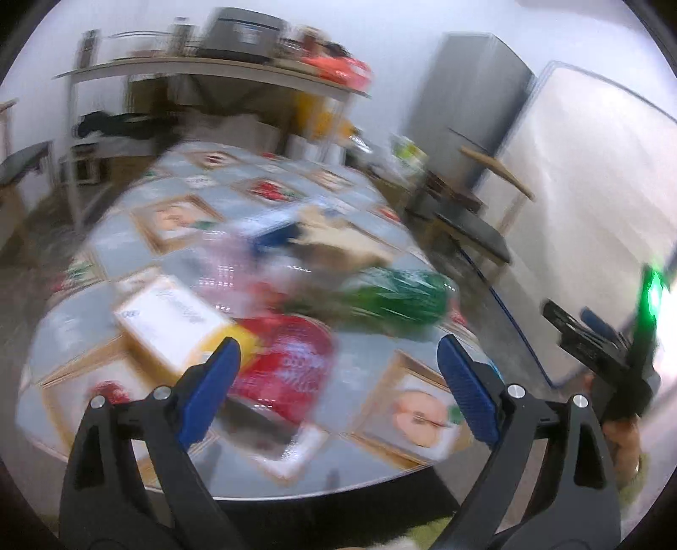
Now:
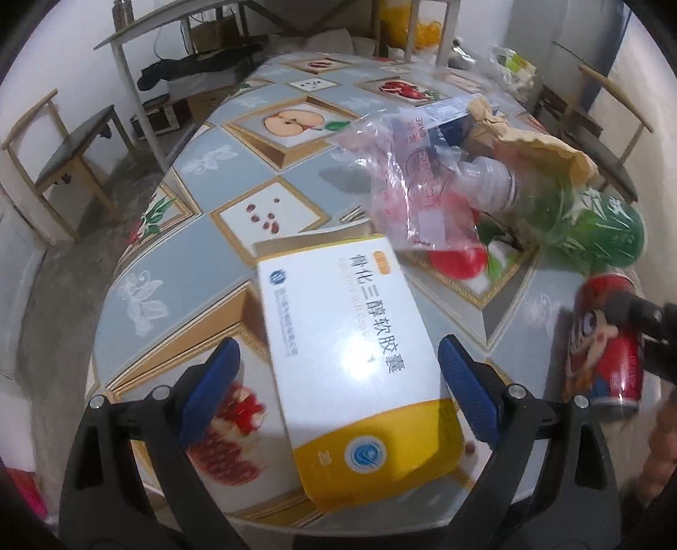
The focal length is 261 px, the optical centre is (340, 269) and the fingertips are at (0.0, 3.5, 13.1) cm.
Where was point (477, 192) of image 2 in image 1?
[278, 280]
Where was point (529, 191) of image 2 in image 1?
[320, 277]
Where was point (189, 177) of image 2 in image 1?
[102, 250]
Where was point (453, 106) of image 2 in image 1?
[285, 213]
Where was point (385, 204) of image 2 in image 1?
[213, 288]
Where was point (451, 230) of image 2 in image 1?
[257, 306]
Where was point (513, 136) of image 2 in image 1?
[317, 238]
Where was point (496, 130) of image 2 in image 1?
[310, 233]
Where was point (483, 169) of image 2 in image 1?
[284, 264]
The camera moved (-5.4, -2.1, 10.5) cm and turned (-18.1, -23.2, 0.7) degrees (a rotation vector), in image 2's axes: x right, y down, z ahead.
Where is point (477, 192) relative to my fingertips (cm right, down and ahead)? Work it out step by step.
Match in image 1: (278, 280)
Lens distortion: too large to triangulate
Estimated depth ≈ 15.4 cm
Right of the camera ≈ 9.4 cm
Down from the camera ≈ -5.3 cm
From the fingertips = (right, down, depth) - fingertips = (9.4, -5.3, 15.4) - (0.0, 3.5, 13.1) = (9.4, -8.8, 2.3) cm
Between the fingers? no
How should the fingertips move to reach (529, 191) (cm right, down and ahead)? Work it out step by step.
Match in image 1: (320, 277)
Lens distortion: too large to triangulate
Estimated depth ≈ 14.7 cm
Right of the camera ≈ 13.9 cm
Down from the camera ≈ -5.7 cm
From the fingertips = (right, down, depth) - fingertips = (13.9, -5.7, 14.7) - (0.0, 3.5, 13.1) = (13.9, -9.2, 1.6) cm
Between the fingers? no
